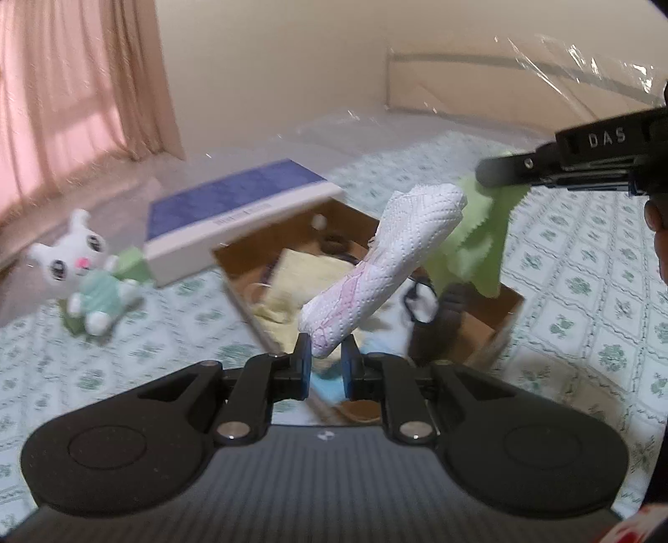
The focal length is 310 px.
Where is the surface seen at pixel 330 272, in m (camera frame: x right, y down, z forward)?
(0.006, 0.009, 0.352)

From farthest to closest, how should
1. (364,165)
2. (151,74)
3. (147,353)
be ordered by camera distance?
(151,74) → (364,165) → (147,353)

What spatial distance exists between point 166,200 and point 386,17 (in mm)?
1689

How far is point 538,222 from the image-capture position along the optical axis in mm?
488

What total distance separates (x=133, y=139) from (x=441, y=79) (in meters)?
1.789

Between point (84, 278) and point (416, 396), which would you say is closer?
point (416, 396)

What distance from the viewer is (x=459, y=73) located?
124.6 cm

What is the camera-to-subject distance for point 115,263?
0.410m

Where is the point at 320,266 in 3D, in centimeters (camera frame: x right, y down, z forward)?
(-0.6, 0.1, 36.0)

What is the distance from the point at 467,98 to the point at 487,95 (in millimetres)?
118

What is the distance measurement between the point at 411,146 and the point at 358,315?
924 millimetres

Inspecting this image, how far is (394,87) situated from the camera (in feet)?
5.272

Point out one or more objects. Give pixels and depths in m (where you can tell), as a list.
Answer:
- green cloth [480, 234]: 0.191 m
- cardboard box [507, 330]: 0.270 m
- paper towel [388, 259]

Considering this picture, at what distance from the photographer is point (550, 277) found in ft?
1.216

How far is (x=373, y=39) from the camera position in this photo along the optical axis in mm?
1427

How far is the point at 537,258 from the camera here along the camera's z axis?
0.409 m

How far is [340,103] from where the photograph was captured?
150.8 cm

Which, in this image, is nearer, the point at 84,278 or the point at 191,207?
the point at 84,278
